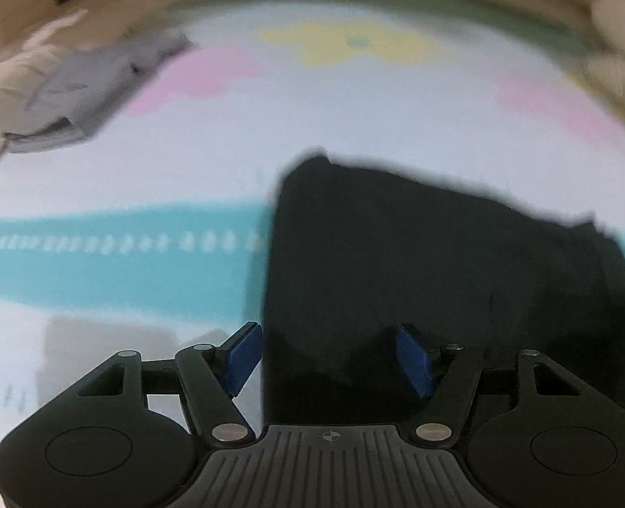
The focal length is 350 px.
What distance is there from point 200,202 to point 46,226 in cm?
16.2

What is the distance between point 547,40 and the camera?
2.435ft

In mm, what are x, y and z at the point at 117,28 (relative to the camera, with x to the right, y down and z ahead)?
(-453, -507, 568)

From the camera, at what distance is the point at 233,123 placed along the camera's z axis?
34.6 cm

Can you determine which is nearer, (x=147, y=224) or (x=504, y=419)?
(x=504, y=419)

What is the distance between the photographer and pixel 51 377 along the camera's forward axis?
0.560 ft

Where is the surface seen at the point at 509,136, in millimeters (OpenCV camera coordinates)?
(234, -141, 346)

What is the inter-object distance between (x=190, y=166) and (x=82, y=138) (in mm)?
188

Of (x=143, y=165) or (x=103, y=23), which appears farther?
(x=103, y=23)

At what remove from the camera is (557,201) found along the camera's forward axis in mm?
279

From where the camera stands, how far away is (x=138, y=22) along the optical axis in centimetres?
62.1

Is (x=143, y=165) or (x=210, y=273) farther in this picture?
(x=143, y=165)

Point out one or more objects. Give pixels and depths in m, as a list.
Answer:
- bed sheet [149,173]: 0.296 m

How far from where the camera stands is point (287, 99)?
37.8 centimetres

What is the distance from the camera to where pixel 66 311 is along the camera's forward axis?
0.203m

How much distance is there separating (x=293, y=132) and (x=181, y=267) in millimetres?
184

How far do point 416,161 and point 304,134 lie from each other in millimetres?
113

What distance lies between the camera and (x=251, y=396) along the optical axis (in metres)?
0.159
